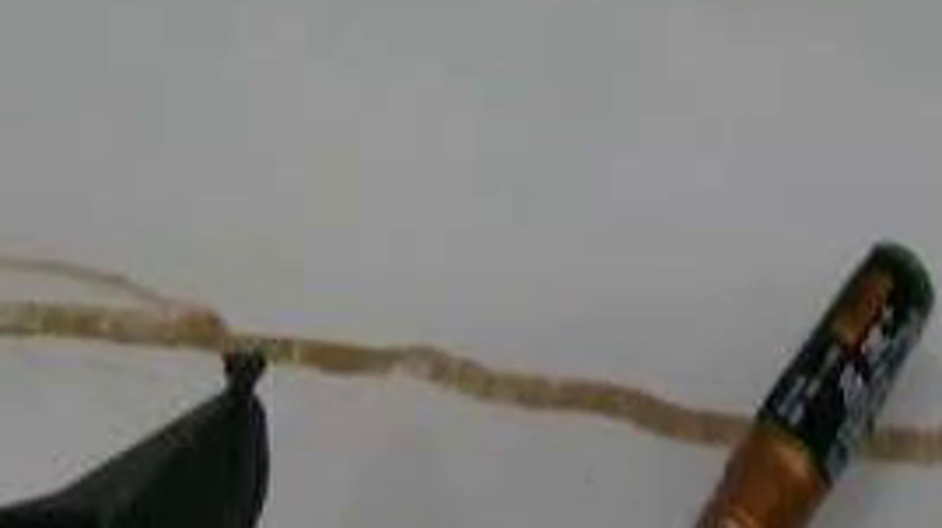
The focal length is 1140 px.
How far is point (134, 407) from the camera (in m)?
0.145
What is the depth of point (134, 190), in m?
0.168
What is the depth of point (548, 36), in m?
0.187
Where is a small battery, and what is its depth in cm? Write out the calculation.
Location: (810, 421)
Edges: (767, 393), (856, 449)
Size in pixels = √((856 - 767)² + (449 - 393)²) = 105 px
Physical size ≈ 1.1 cm
Distance from the camera = focal length · physical size / size in pixels = 1140 · 1.1 / 105 = 11.9 cm
